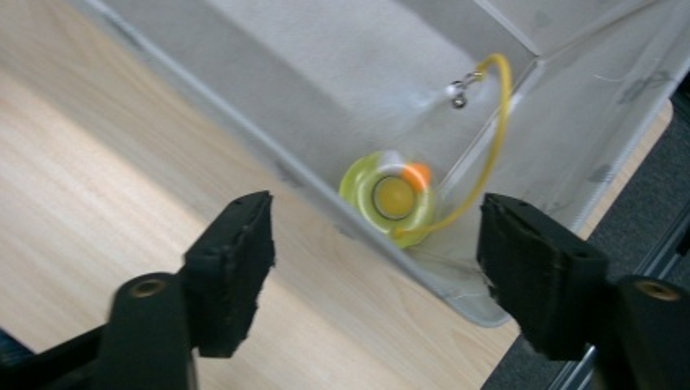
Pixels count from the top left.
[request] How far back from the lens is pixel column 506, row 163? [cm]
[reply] It's roughly 28.2 cm from the lens.
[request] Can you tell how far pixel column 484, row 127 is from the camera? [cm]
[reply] Around 36.3 cm.
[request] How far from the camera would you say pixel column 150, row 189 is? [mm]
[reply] It's 338 mm away.
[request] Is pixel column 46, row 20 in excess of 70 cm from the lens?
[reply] no
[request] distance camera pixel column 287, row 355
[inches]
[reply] Somewhere near 13.4 in.
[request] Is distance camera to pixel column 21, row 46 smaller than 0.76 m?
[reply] yes
